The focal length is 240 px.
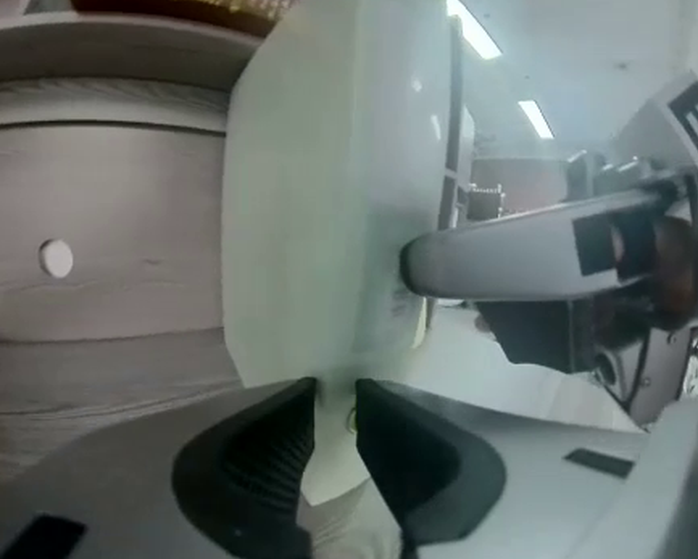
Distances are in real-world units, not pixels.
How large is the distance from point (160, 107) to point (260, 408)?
1.088 ft

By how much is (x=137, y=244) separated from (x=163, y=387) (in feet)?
0.58

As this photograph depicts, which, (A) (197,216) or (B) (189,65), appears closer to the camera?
(B) (189,65)

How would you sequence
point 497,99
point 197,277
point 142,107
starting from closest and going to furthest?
point 142,107
point 197,277
point 497,99

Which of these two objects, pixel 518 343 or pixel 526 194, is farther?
pixel 526 194

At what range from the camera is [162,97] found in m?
0.19

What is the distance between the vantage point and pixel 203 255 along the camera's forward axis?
0.30 metres

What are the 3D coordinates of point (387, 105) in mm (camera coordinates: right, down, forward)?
(18, -76, 92)

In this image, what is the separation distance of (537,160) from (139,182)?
15.595ft

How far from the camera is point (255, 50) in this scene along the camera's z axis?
6.13 inches

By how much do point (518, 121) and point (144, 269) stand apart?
453.8 cm

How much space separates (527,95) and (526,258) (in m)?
3.93

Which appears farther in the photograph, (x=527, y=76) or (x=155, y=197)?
(x=527, y=76)

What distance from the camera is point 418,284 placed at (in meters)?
0.09

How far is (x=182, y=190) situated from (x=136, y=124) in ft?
0.33

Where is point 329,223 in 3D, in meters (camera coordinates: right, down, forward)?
(-0.008, -0.025, 0.104)

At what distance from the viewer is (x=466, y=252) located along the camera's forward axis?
76 millimetres

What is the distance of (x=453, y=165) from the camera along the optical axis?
0.37m

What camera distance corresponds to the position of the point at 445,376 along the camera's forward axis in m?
0.32

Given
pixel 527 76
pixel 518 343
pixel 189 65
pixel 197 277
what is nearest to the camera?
pixel 518 343

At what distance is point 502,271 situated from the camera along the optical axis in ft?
0.23

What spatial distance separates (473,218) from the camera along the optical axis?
2349 millimetres

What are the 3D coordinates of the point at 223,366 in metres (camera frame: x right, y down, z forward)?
(-0.145, 0.104, 0.257)
